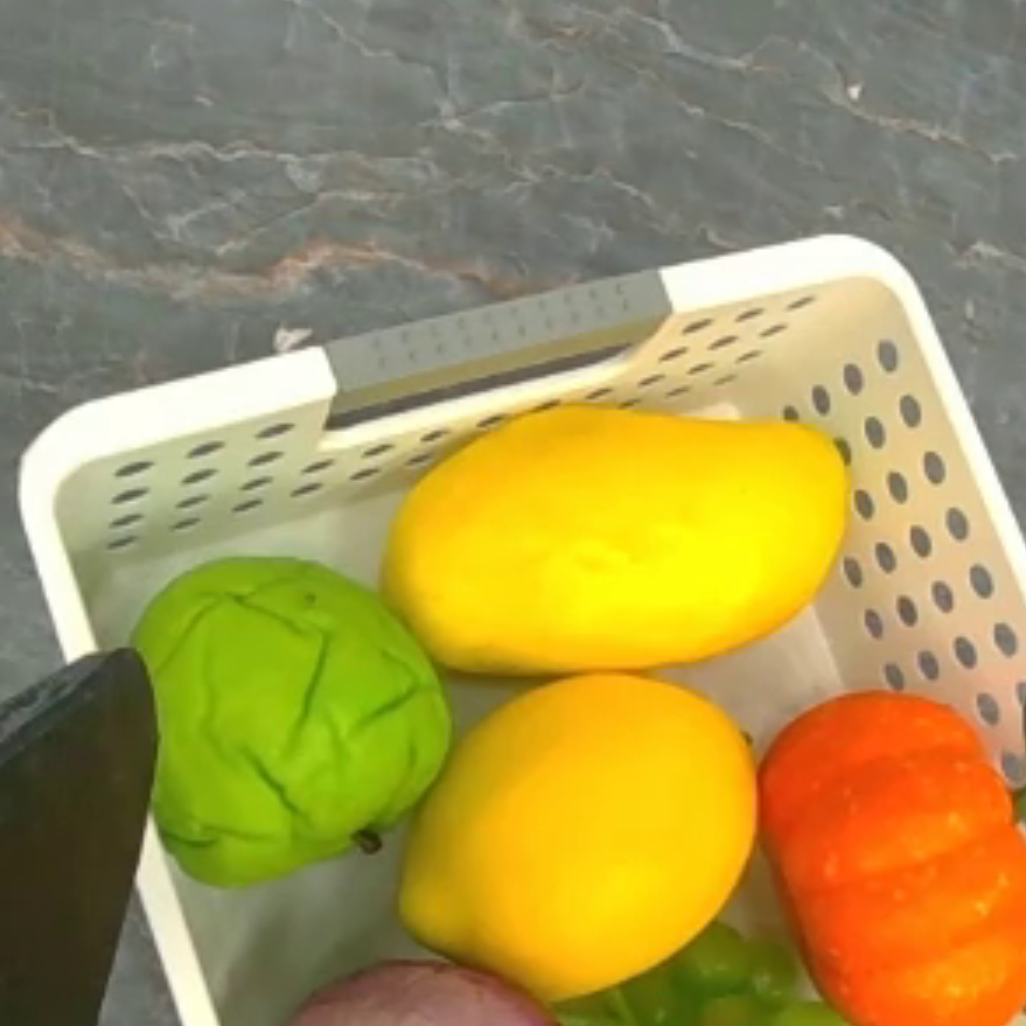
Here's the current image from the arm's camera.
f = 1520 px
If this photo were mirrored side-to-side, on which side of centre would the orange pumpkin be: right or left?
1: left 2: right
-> 1: left
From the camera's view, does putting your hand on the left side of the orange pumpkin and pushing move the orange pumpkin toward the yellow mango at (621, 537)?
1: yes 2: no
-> 2: no
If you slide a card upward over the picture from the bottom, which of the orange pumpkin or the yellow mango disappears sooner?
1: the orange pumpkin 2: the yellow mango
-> 1: the orange pumpkin
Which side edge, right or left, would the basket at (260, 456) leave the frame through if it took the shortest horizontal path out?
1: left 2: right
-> 1: left
